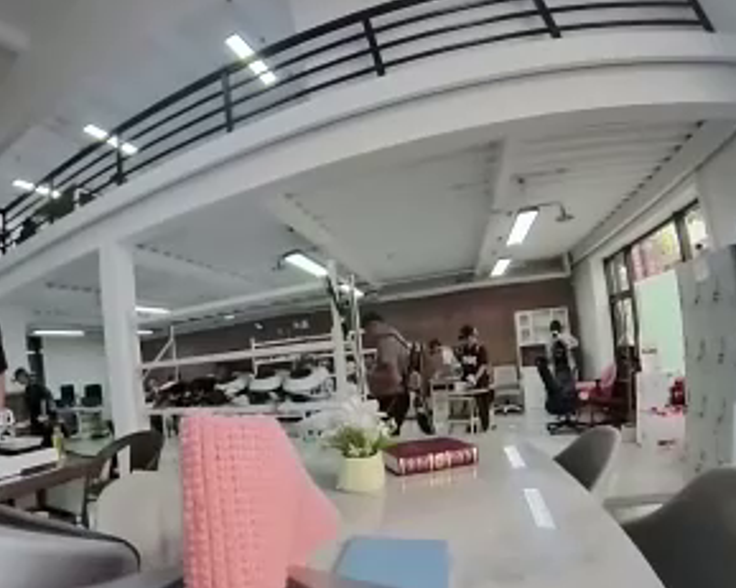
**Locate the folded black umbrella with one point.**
I can't find the folded black umbrella in this picture.

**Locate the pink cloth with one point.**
230,563

